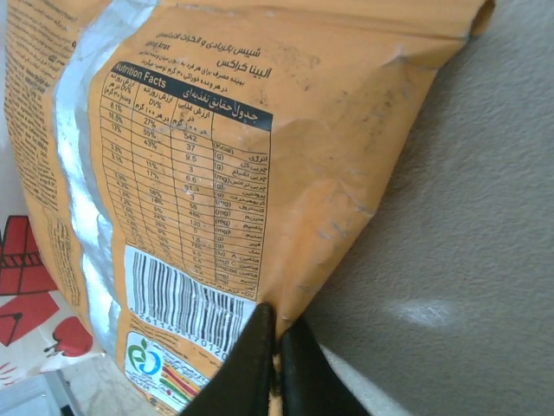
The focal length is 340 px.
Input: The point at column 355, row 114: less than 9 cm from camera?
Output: yes
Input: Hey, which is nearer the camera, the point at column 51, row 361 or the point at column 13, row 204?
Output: The point at column 13, row 204, it seems.
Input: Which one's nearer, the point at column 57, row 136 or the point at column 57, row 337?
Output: It's the point at column 57, row 136.
